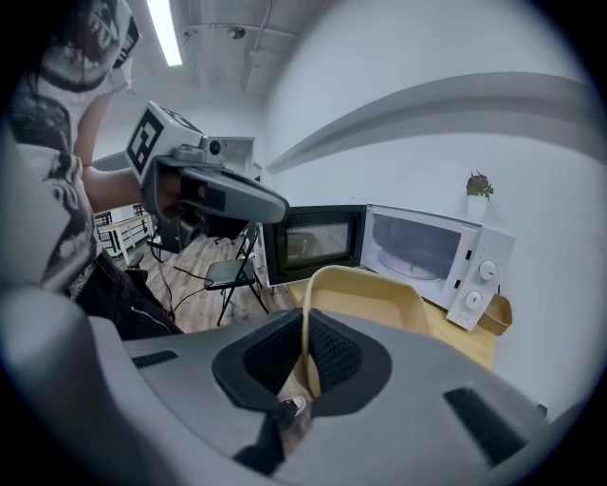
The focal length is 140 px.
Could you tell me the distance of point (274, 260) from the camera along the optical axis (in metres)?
0.420

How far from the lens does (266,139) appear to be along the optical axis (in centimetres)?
239.0

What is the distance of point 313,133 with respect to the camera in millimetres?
1032

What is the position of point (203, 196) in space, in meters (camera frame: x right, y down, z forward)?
(-0.090, -0.038, 0.109)

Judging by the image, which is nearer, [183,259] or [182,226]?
[182,226]

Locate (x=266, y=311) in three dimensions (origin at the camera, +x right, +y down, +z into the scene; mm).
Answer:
(-339, 637, 1161)

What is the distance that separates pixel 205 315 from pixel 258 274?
0.810m

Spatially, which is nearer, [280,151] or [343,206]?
[343,206]

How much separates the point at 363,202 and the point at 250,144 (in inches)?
142.86

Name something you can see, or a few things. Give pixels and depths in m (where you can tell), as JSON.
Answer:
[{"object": "white microwave", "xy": [436, 251], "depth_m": 0.491}, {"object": "tan food container", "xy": [366, 296]}]

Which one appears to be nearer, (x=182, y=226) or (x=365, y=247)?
(x=182, y=226)

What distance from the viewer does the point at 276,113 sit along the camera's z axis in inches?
70.02

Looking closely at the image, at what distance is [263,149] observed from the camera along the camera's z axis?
2682 mm

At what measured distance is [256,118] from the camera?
238.5 cm

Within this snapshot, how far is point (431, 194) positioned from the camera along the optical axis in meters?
0.511

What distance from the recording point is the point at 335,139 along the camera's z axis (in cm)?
102.6

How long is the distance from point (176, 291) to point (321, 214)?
1.974m

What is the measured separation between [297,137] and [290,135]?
0.226 m
